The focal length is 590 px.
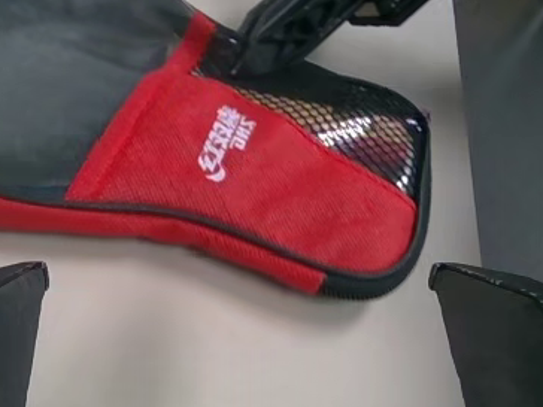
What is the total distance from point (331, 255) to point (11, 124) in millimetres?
114

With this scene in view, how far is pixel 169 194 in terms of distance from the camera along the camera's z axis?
187 millimetres

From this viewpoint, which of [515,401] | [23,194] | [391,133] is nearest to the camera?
[515,401]

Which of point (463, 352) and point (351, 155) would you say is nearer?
point (463, 352)

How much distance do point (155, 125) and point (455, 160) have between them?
0.151 meters

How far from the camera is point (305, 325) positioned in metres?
0.204

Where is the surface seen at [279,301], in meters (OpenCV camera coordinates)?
(0.003, 0.034, 0.205)

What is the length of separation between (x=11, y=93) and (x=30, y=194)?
49 millimetres

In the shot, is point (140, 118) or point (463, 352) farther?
point (140, 118)

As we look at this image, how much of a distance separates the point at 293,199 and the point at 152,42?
0.306ft

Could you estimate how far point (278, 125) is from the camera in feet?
0.720

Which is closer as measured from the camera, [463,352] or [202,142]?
[463,352]

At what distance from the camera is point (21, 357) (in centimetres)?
8.5

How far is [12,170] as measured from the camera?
17.5 cm

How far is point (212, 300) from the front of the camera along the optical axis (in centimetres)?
19.5

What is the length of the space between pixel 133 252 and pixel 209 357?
1.68 inches

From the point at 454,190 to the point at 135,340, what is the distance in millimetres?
163

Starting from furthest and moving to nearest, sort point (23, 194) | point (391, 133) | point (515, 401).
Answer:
1. point (391, 133)
2. point (23, 194)
3. point (515, 401)

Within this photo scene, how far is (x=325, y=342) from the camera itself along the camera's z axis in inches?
7.98

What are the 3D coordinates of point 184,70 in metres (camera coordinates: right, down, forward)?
(-0.034, -0.052, 0.231)

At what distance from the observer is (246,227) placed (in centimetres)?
19.2

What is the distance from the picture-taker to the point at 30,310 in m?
0.092

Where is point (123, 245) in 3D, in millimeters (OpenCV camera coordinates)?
(-49, 14, 193)
